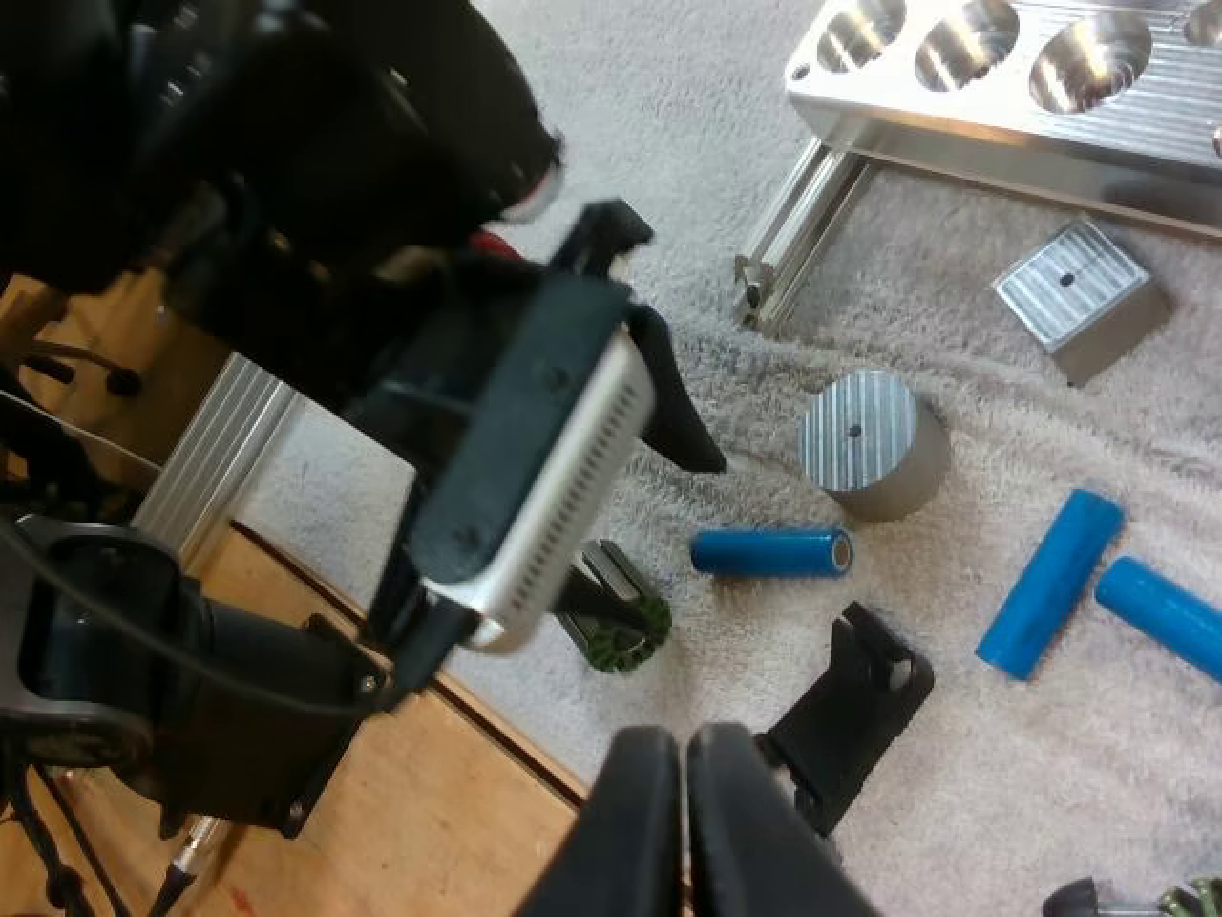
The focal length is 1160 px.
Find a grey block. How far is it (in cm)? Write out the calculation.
Pixel: (1079, 295)
Edge pixels: (1042, 247), (1128, 349)
Size in pixels = √((1128 - 1042)² + (349 - 247)²) = 133 px
Real size ≈ 4.6 cm
Distance = focal length × real size / size in pixels = 1160 × 4.6 / 133 = 40.1 cm
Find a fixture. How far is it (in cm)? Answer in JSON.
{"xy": [993, 77], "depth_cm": 41.9}
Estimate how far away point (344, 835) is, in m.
0.556
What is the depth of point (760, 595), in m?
0.463
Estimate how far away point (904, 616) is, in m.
0.421
